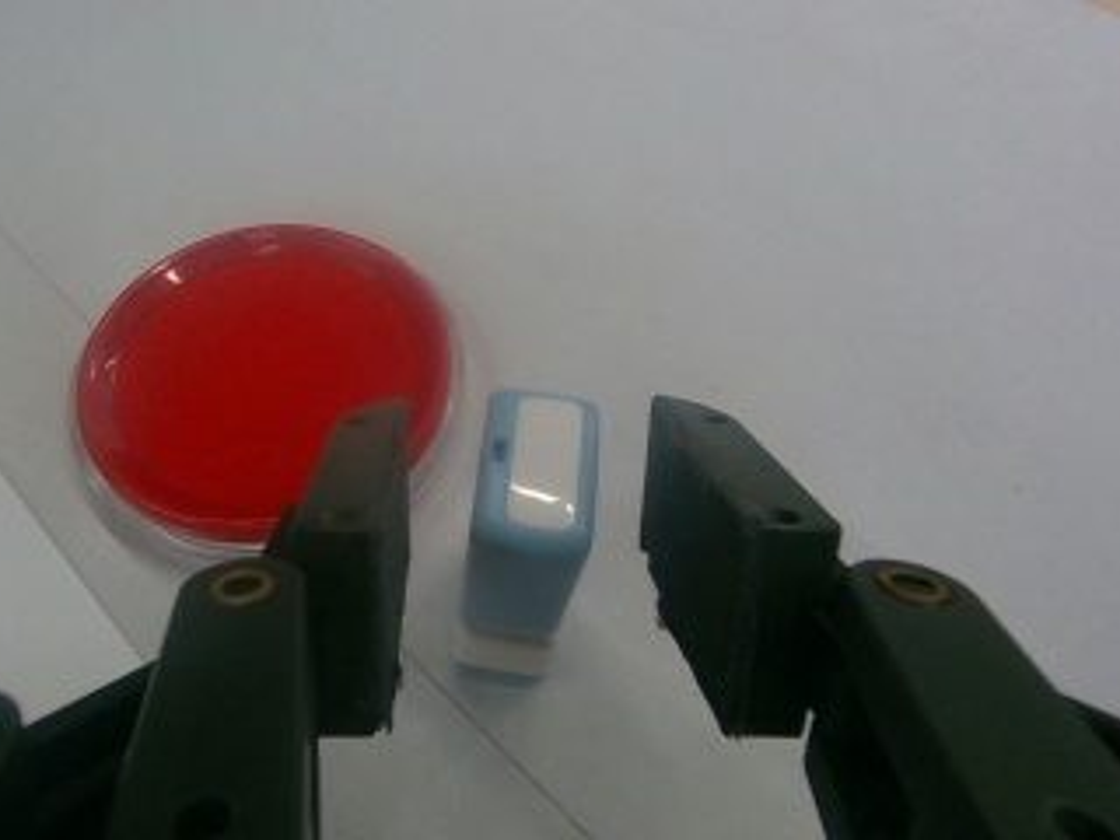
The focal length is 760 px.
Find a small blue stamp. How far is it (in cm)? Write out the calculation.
Position in the image: (523, 526)
Edges: (469, 526), (591, 543)
Span in the image = √((591 − 469)² + (543 − 526)²) = 123 px
Real span ≈ 1.4 cm
Distance = focal length × real span / span in the image = 760 × 1.4 / 123 = 8.7 cm
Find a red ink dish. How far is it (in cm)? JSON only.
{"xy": [264, 376], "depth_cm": 15.5}
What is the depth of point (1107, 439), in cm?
16.1
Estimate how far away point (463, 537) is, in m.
0.150
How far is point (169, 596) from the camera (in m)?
0.145
